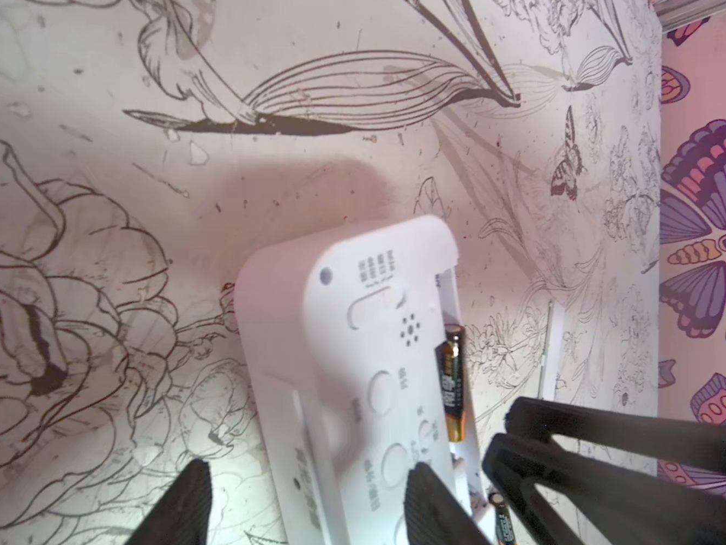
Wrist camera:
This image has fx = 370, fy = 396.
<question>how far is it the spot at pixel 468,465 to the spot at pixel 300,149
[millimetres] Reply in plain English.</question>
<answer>About 138 millimetres apart.</answer>
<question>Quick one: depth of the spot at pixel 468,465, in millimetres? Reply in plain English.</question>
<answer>Somewhere near 154 millimetres.</answer>
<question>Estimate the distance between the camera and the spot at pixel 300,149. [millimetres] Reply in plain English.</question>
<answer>Maybe 150 millimetres.</answer>
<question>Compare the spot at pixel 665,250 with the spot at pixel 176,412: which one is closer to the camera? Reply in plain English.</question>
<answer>I'd say the spot at pixel 176,412.</answer>
